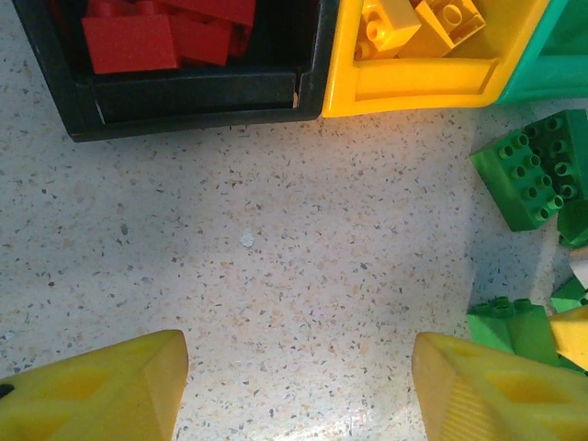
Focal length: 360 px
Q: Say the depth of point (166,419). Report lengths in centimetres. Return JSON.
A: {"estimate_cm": 8.1}
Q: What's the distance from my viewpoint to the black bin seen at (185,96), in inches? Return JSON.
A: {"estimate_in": 6.4}
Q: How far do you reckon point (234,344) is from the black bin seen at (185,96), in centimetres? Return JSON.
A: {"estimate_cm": 12.8}
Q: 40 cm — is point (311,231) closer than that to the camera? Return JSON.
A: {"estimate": true}
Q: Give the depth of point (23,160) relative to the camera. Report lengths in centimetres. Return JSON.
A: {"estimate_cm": 17.4}
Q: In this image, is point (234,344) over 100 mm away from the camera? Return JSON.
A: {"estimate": true}
